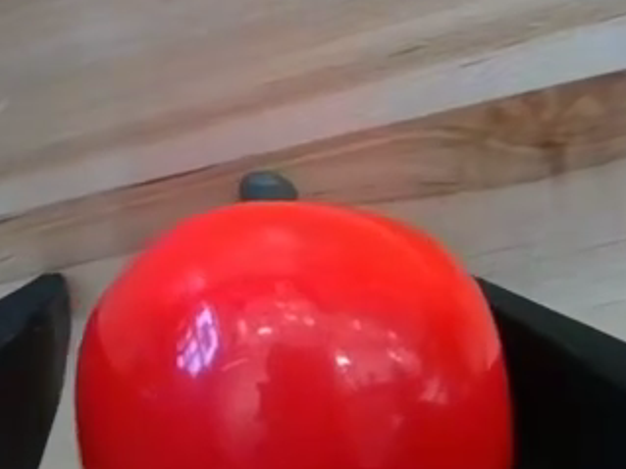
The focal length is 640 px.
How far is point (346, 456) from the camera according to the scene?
7.2 cm

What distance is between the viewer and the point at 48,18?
0.08m

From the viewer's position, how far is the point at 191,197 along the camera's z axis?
9.7 centimetres

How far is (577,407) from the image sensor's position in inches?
3.20

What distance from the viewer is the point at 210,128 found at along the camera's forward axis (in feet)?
0.30

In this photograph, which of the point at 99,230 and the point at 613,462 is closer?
the point at 613,462

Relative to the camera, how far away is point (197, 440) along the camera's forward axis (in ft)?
0.23

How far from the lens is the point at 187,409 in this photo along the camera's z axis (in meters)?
0.07

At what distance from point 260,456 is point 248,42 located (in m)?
0.05

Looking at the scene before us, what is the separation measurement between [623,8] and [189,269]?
0.229 feet

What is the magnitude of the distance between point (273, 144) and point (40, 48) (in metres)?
0.04

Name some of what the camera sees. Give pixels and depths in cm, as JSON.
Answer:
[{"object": "red apple", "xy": [291, 371], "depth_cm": 7.0}]

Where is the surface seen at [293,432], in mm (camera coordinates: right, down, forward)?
(-2, 21, 71)

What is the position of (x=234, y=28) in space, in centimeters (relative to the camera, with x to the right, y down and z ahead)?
(-1.1, -2.8, 8.5)

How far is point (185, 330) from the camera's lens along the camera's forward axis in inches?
2.81

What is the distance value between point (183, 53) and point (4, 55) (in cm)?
2.5

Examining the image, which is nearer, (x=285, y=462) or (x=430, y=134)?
(x=285, y=462)

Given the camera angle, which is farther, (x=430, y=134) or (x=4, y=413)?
(x=430, y=134)
